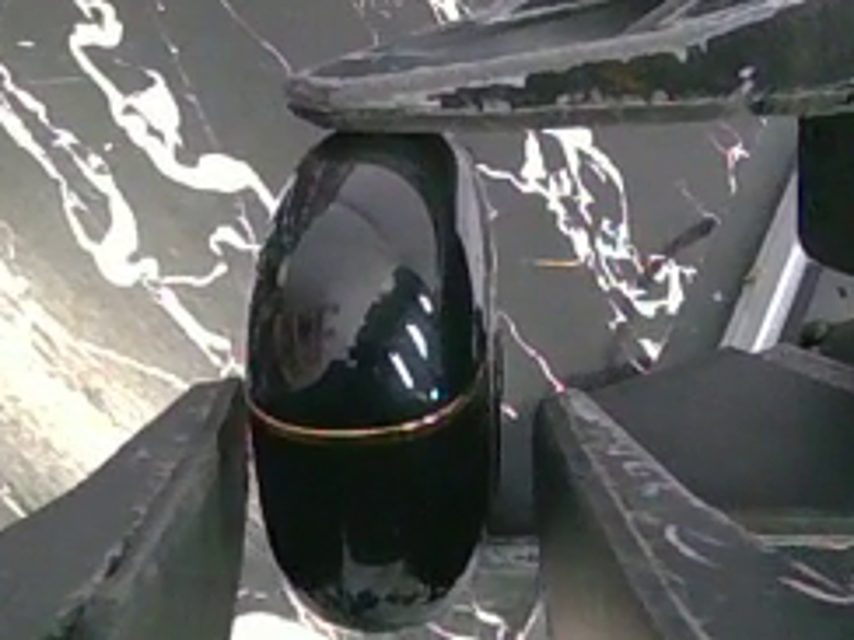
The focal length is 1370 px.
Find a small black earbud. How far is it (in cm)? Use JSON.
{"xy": [372, 354], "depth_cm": 12.0}
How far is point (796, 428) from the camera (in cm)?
16.7
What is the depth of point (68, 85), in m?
0.392
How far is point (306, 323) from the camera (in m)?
0.121
